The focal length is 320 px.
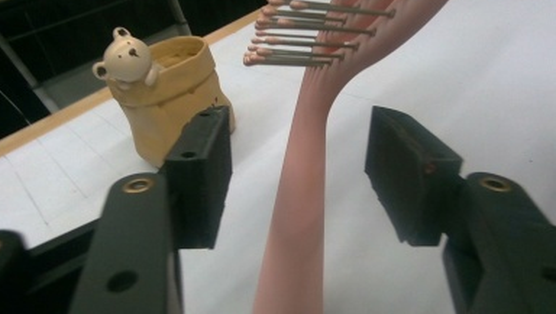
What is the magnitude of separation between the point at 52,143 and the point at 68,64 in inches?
56.51

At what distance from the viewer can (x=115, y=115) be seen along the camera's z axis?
0.35 m

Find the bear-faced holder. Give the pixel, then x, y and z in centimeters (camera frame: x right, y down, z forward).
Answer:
[165,93], at (-7.5, -4.3, 21.1)

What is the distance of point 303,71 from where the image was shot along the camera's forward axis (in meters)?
0.34

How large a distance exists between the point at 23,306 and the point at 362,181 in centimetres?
17.7

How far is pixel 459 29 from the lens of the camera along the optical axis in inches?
13.29

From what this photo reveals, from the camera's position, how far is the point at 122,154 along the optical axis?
0.935ft

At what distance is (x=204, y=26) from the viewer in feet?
5.80

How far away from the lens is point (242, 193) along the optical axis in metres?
0.22

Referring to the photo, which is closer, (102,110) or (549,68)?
(549,68)

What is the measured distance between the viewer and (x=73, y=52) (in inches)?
58.04

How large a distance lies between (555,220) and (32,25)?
1.76 metres

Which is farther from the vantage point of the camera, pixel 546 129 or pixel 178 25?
pixel 178 25

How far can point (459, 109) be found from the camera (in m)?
0.24

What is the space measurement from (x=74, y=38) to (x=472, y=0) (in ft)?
5.38

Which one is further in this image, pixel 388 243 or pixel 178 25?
pixel 178 25

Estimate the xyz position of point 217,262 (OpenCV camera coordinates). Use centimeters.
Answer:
(-3.4, 6.0, 18.0)

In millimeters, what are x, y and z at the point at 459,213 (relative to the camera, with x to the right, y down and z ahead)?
(44, 14, 74)
